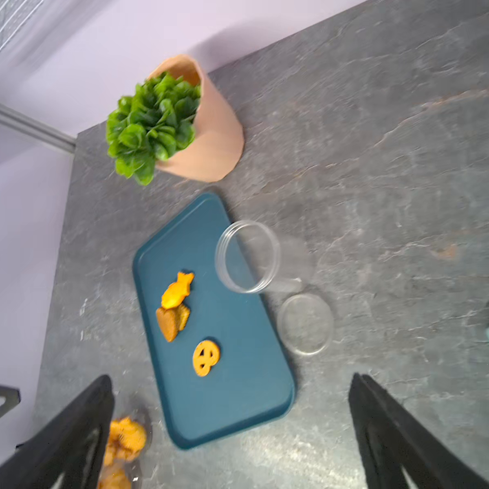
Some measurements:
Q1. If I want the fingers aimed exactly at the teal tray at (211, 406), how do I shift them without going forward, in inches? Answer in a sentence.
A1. The planar move that aligns the end effector with the teal tray is 1.2 inches to the left and 10.9 inches down.

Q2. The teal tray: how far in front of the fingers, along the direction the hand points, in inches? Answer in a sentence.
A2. The axial distance from the jaws to the teal tray is 7.1 inches.

